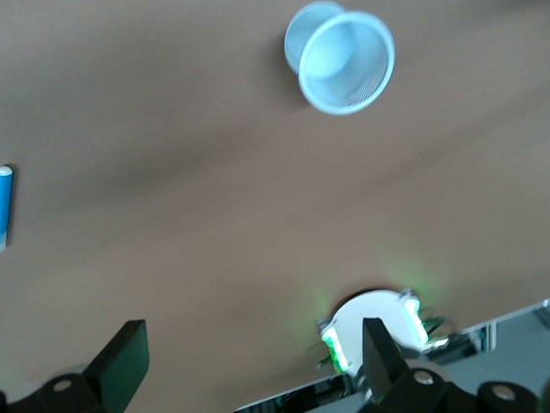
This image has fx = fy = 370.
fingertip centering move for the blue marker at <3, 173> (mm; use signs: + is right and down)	[-309, -50]
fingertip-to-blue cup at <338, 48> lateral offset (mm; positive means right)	80
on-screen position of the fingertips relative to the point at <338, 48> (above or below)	below
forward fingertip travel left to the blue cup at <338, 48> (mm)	269
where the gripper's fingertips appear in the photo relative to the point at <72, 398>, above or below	above
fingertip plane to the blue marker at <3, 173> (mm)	270
